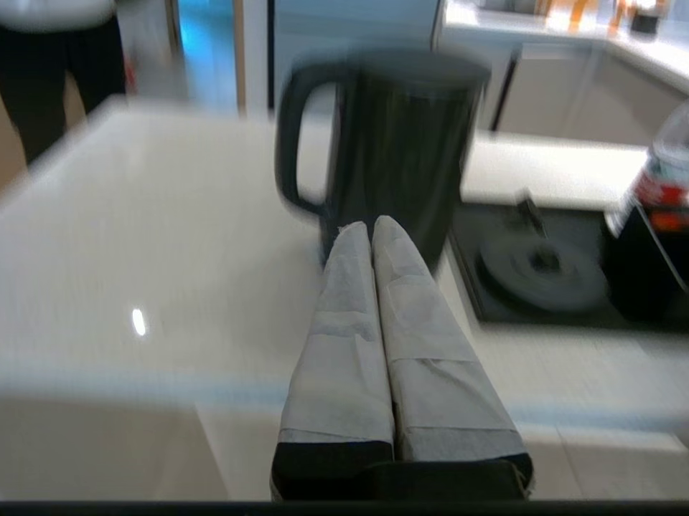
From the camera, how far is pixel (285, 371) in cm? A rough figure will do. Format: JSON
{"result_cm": 41}
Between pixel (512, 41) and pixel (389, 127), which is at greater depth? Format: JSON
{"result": "pixel (512, 41)"}
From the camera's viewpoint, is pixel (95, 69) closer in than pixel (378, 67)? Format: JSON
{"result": false}
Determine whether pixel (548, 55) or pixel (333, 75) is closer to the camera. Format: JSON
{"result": "pixel (333, 75)"}
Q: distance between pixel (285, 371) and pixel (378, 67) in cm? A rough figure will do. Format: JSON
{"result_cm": 27}
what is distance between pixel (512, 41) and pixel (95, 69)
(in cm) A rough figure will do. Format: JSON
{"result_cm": 164}
